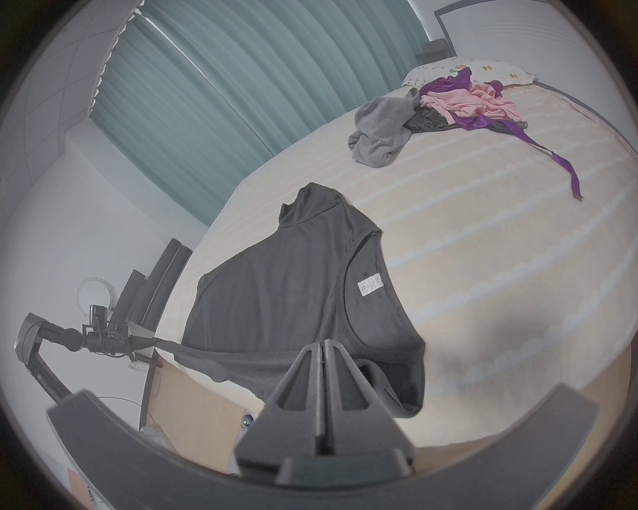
Query: Guess how far the spot at pixel (208,206) is from the lens. Give it in inches.
Result: About 83.3 inches.
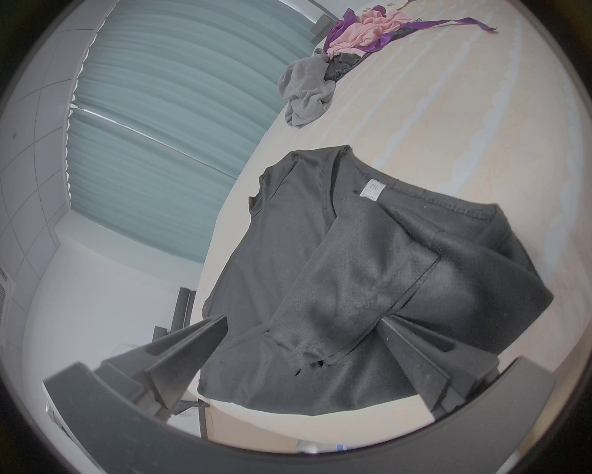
Query: Guess how far the spot at pixel (161,280) is from the lens. Give it in inches.
Result: About 72.0 inches.
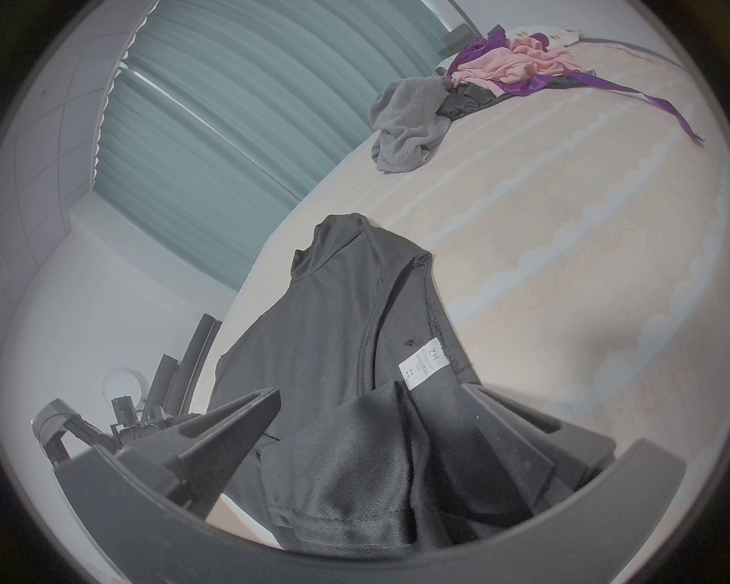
Query: Guess how far the spot at pixel (440,307) is from the lens. Give it in inches.
Result: About 5.0 inches.
